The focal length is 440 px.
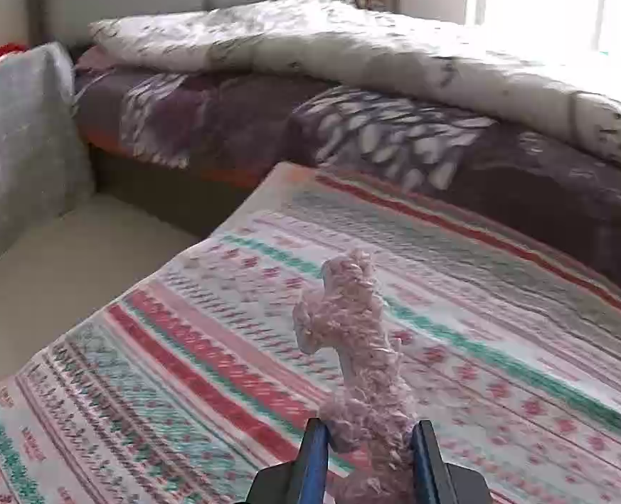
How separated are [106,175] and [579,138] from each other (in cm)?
121.5

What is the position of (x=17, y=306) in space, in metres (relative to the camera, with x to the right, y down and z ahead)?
(-0.704, 0.092, 0.872)

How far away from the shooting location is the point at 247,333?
14.05 inches

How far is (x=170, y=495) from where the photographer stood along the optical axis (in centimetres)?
24.0

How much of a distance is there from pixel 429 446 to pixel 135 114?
100.0 centimetres

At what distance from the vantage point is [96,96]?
104.9 cm

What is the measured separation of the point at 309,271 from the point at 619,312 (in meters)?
0.310

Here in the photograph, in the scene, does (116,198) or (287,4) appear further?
(287,4)

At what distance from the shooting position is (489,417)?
0.269 m

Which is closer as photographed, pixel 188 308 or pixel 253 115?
pixel 188 308

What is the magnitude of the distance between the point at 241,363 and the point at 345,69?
20.69 inches

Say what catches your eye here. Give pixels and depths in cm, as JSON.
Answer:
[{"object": "pink fuzzy yarn strip", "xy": [373, 425], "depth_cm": 11.1}]

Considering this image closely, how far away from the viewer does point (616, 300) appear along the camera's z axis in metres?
0.364

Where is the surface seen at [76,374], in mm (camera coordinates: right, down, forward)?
(-205, 95, 330)

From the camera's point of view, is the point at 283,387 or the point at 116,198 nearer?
the point at 283,387

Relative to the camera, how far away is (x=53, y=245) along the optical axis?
1070mm

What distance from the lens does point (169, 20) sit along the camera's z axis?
1355 mm

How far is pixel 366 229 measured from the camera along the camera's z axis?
47.3cm
